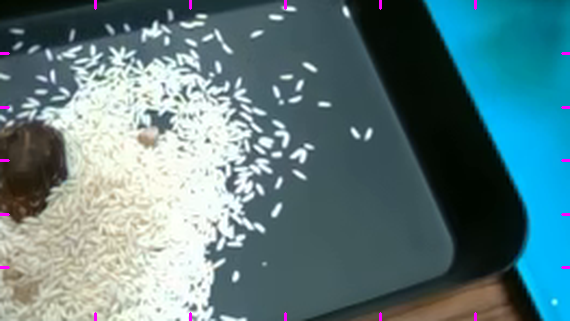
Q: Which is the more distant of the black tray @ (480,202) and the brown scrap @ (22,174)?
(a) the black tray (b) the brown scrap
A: a
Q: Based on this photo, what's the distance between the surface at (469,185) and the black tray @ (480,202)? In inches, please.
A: 0.4 in
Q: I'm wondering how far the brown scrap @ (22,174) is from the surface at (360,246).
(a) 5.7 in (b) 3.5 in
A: a
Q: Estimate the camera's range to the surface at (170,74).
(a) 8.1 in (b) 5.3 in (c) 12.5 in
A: c
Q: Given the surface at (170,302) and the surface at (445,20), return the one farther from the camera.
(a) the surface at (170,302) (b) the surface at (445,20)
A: b
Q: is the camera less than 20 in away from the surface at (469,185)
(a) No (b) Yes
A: b
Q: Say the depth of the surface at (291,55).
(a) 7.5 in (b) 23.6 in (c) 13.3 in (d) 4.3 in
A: c
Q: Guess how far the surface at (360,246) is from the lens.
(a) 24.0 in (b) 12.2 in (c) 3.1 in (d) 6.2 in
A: b
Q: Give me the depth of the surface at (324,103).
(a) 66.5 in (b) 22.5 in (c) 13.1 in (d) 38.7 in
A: c
